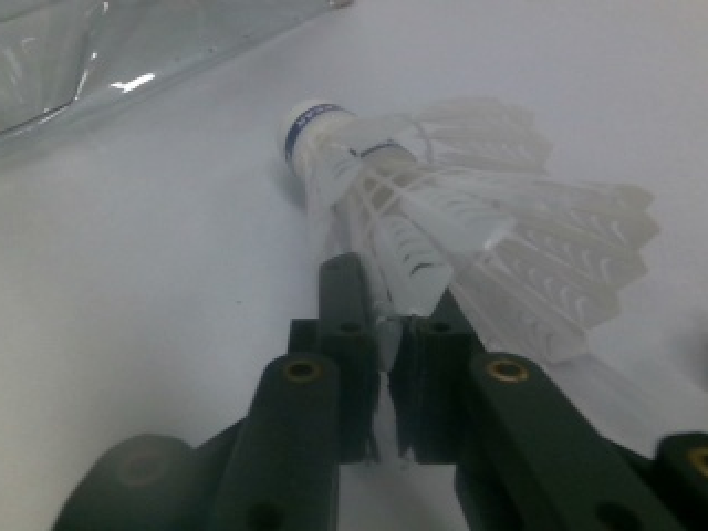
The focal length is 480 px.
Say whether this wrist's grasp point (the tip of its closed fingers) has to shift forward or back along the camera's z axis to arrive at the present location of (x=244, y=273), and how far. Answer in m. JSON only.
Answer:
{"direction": "forward", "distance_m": 0.028}

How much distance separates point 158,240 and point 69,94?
3.91 inches

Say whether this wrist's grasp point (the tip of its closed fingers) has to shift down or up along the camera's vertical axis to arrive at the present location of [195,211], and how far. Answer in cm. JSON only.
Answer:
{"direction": "up", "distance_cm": 2.4}

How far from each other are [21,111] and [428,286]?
19.5 centimetres

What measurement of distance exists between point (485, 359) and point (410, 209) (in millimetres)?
32

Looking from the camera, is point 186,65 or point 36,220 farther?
point 186,65

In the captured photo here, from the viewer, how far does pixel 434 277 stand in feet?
0.276

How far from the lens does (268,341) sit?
127 millimetres

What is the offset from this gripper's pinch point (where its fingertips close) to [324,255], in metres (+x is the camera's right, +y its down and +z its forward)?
(-0.011, -0.009, 0.000)

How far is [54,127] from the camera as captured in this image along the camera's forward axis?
18.5cm

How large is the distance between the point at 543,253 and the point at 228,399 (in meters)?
0.082

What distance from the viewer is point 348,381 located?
0.074 meters

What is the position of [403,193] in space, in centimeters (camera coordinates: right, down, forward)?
(0.9, -1.4, 9.3)

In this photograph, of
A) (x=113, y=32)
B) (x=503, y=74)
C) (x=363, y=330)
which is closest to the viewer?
(x=363, y=330)

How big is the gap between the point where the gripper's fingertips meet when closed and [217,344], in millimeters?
45

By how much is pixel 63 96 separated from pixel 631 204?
0.218m

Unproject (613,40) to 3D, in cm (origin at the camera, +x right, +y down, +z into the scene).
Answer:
(10.6, -9.2, 20.1)

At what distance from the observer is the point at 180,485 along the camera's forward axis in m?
0.053

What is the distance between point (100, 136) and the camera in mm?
181

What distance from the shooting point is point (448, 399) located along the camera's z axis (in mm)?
75

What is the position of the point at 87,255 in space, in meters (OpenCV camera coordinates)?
(-0.084, -0.003, 0.147)

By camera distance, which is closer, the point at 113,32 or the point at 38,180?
the point at 38,180

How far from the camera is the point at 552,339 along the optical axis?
10.2cm

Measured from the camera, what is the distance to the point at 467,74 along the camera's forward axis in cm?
19.2

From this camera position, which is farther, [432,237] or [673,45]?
[673,45]

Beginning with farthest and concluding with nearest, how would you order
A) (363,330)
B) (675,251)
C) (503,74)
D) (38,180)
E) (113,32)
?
(113,32) > (503,74) > (38,180) > (675,251) > (363,330)

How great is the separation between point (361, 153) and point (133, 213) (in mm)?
92
